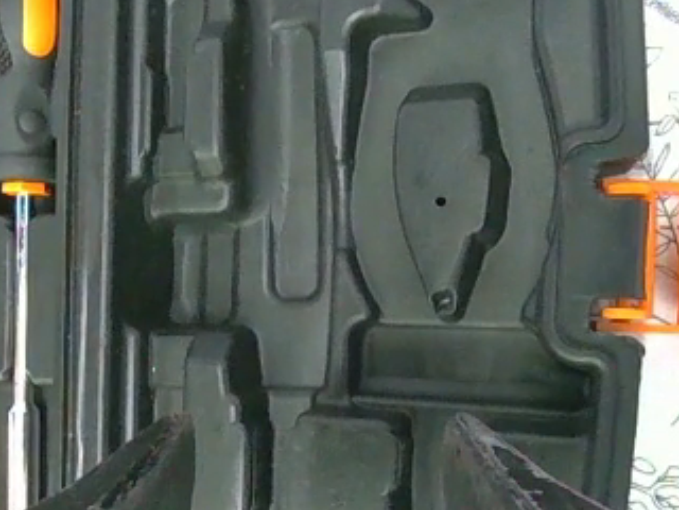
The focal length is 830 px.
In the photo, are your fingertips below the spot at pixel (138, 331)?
yes
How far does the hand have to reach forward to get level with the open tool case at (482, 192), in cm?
7.7 cm
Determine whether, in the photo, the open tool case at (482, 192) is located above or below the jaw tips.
above
